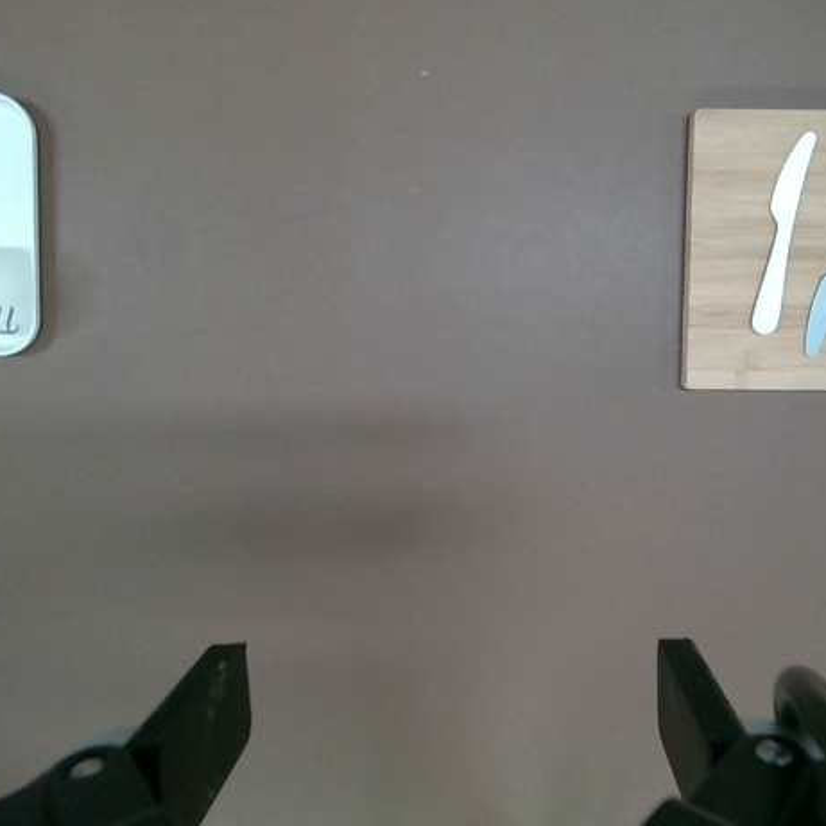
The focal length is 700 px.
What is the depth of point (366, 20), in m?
0.58
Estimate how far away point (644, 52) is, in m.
0.59
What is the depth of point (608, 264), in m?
0.61
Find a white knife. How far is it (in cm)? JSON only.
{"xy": [787, 194], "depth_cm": 59.0}
